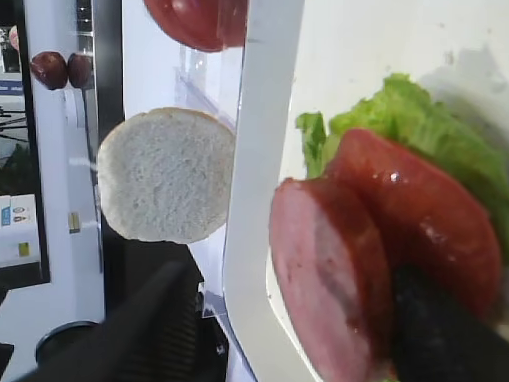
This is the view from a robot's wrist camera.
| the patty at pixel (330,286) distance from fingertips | 1 centimetre |
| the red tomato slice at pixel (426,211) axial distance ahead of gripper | 1 centimetre |
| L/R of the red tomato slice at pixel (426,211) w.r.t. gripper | right |
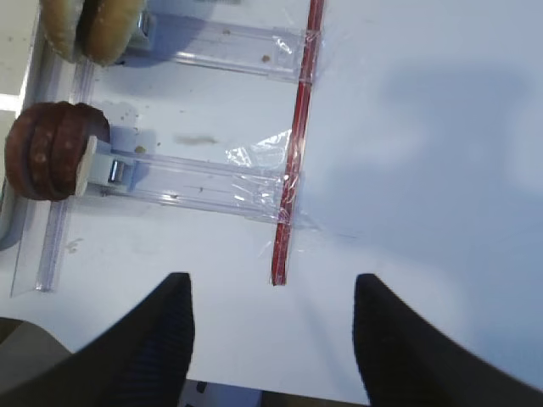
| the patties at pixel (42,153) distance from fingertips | 20 centimetres |
